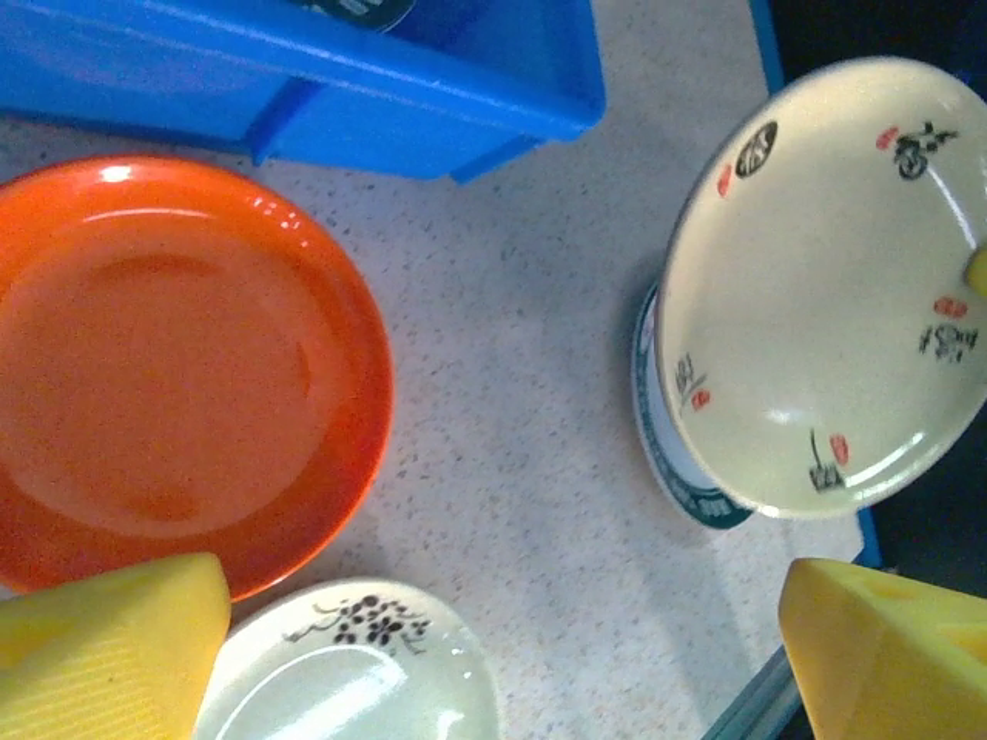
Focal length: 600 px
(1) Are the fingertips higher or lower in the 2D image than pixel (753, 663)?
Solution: higher
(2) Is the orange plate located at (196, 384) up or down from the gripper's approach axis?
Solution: down
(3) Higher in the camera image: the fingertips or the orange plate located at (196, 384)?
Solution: the orange plate located at (196, 384)
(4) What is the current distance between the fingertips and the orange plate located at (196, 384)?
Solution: about 16 cm
